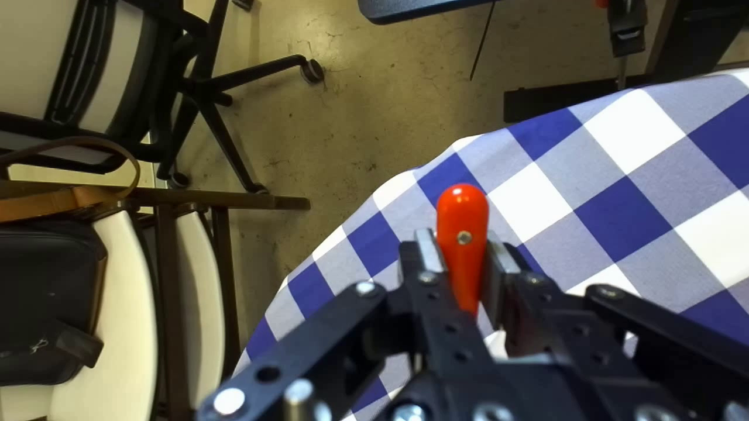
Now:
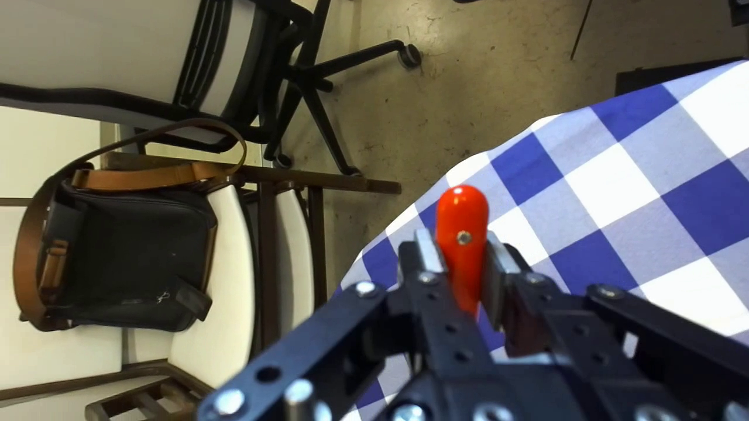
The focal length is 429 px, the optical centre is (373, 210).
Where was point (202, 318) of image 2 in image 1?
[91, 364]
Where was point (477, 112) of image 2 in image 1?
[381, 127]
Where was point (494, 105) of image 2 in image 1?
[398, 120]
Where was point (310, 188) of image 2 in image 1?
[214, 209]
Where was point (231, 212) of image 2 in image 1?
[124, 241]
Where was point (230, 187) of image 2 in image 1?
[122, 213]
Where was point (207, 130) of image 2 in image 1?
[89, 149]
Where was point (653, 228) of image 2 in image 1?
[569, 240]
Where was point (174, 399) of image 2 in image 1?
out of view
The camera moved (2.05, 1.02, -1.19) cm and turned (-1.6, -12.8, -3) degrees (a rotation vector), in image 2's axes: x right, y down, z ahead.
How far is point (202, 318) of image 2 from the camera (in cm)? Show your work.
Same point in image 1: (91, 364)
Lens distortion: small
With the camera's turn undone = (91, 364) rotated by (1.6, 12.8, 3) degrees = (208, 324)
Shift in x = 208 - 202 = 6 px, too small to triangulate
Depth by eye ~ 103.9 cm
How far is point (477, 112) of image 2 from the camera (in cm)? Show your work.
Same point in image 1: (381, 127)
Lens distortion: small
With the camera's turn undone = (381, 127) rotated by (1.6, 12.8, 3) degrees = (484, 115)
Shift in x = 484 - 477 = 7 px, too small to triangulate
Depth by eye ~ 125.8 cm
